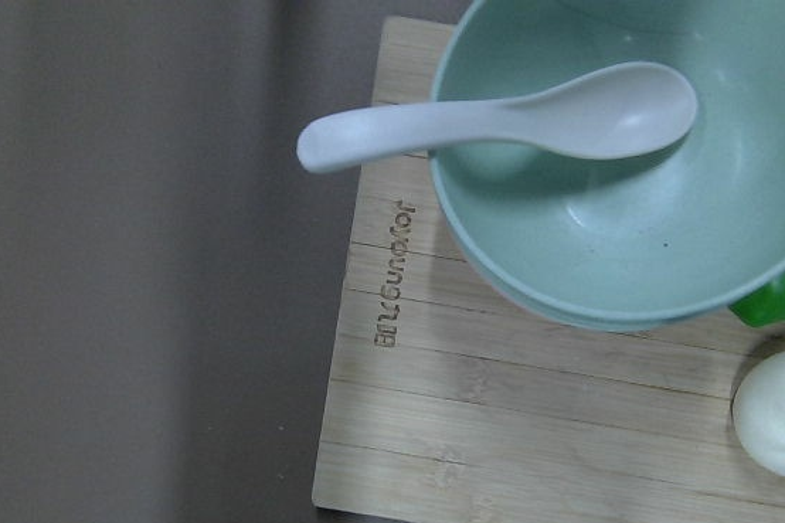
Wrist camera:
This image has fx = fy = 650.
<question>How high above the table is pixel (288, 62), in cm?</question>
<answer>0.0 centimetres</answer>
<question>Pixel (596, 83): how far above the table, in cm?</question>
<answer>6.9 centimetres</answer>
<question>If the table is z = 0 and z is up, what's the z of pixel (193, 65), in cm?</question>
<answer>0.0 centimetres</answer>
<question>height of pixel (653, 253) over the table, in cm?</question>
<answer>7.1 centimetres</answer>
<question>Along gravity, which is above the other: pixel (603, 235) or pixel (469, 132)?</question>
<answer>Pixel (469, 132)</answer>
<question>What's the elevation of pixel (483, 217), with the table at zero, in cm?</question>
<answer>8.2 centimetres</answer>
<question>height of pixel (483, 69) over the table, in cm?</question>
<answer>8.3 centimetres</answer>
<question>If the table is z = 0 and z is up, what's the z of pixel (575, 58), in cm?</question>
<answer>6.5 centimetres</answer>
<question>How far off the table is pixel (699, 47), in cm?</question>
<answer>7.0 centimetres</answer>
